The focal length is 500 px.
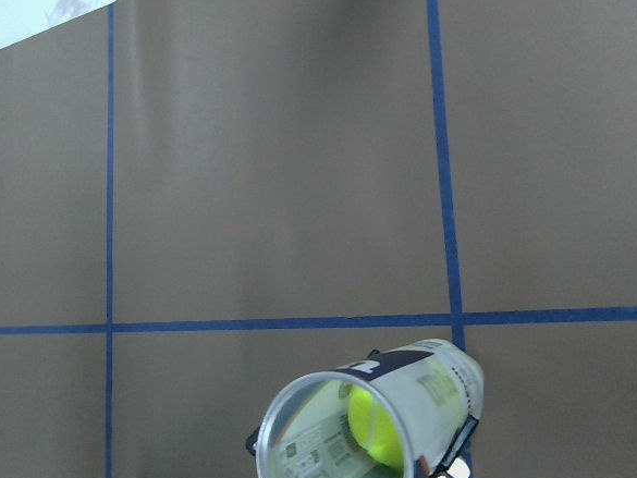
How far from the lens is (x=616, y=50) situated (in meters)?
0.373

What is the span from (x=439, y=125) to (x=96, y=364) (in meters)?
0.469

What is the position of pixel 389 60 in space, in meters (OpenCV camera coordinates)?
(0.064, -0.163, 0.457)

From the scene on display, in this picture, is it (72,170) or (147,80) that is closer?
(147,80)

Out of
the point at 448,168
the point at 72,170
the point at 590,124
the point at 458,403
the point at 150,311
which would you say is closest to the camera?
the point at 458,403

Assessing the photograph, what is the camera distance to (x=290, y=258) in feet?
1.600

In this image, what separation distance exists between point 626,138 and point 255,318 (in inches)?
13.96

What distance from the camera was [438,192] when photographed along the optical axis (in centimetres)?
42.7

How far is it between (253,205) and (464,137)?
0.216 m

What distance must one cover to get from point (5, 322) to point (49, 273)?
0.106 metres

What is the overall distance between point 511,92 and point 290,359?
307 millimetres

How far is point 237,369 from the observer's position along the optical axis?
1.655 feet

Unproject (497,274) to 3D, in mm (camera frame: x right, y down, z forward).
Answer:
(143, 29, 400)

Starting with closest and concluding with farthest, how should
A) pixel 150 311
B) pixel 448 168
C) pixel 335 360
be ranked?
pixel 448 168
pixel 335 360
pixel 150 311

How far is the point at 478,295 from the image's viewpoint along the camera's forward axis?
1.329ft

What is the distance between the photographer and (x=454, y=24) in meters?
0.432

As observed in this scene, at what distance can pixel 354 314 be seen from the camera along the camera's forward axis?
452 millimetres

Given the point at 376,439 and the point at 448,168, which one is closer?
the point at 376,439

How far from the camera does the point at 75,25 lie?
66.1 cm

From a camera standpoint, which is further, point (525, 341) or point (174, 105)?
point (174, 105)

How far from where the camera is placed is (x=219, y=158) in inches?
21.10

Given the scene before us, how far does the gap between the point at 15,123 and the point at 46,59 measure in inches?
3.91

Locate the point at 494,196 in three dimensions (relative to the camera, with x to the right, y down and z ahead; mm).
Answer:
(143, -34, 405)
